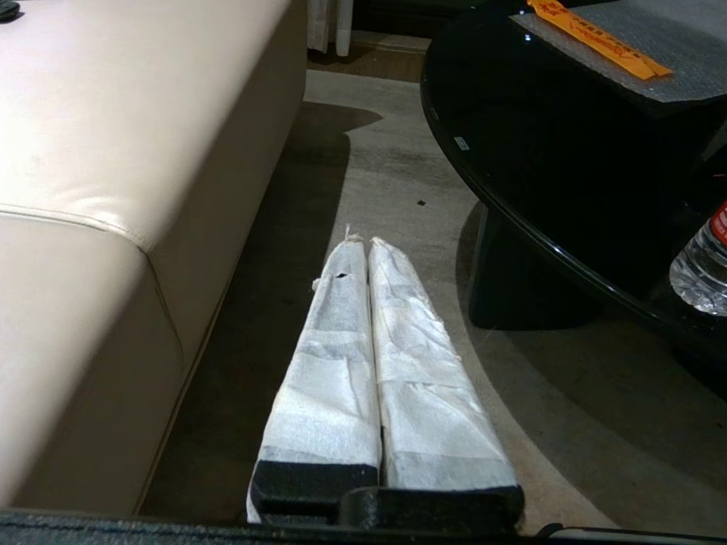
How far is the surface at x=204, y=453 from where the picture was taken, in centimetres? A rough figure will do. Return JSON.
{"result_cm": 72}
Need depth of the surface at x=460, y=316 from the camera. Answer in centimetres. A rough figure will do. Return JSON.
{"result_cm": 95}
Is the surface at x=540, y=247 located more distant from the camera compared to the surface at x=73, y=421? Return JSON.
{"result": true}
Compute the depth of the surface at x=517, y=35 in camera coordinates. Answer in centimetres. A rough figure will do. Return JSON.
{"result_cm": 79}
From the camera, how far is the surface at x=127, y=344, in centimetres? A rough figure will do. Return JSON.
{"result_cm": 42}
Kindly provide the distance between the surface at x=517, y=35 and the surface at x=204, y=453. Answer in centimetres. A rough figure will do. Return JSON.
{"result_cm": 80}
